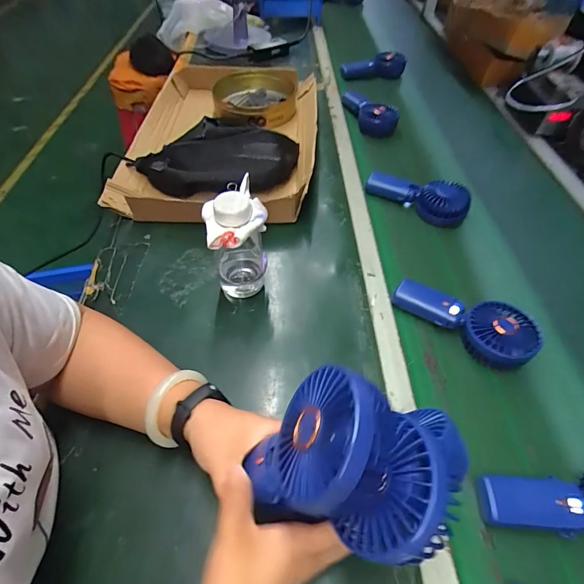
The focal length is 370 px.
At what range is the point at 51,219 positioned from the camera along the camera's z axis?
1619 millimetres

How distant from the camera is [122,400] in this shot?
1.198ft

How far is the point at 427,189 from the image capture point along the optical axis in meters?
0.64

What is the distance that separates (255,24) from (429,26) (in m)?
0.60

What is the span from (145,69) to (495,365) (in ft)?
4.50

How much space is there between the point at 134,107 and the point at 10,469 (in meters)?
1.31

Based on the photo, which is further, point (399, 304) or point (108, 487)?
point (399, 304)

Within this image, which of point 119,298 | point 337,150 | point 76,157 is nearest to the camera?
point 119,298

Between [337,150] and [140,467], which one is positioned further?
[337,150]

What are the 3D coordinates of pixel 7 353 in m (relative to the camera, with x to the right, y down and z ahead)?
(-0.212, 0.046, 0.273)

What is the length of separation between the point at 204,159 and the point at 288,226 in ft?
0.60

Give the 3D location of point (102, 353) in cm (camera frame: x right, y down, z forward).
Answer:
(-19.1, 6.2, 37.1)

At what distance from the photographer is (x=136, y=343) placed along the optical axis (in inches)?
15.70

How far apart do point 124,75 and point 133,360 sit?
1212 millimetres

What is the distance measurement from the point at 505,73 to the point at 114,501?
1.28 m

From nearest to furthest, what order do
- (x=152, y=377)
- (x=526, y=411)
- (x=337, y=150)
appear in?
(x=152, y=377), (x=526, y=411), (x=337, y=150)

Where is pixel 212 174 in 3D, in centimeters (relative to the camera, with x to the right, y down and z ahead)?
(-13.1, -19.4, 60.5)

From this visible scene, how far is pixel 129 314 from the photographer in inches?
19.60

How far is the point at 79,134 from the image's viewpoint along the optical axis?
1.79 meters

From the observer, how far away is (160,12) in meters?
1.36

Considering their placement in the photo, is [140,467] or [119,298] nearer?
[140,467]

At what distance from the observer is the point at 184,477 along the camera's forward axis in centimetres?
37.3

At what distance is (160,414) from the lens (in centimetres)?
35.9
